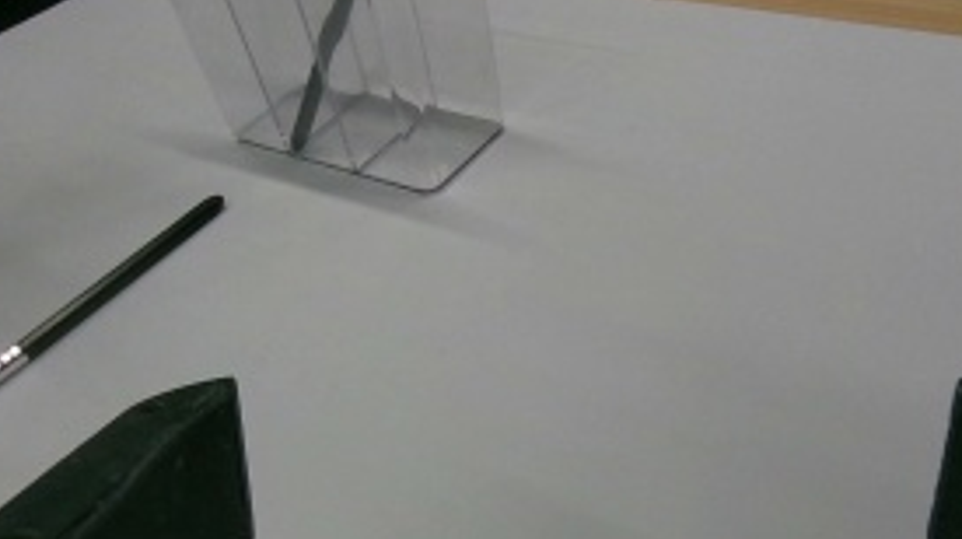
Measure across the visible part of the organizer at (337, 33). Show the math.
Real size ≈ 13.1 cm
Edges: (204, 66), (494, 66)
Size in the image = 494 - 204 = 290 px
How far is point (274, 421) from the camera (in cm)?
24.5
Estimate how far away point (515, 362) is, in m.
0.249
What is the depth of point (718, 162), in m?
0.308
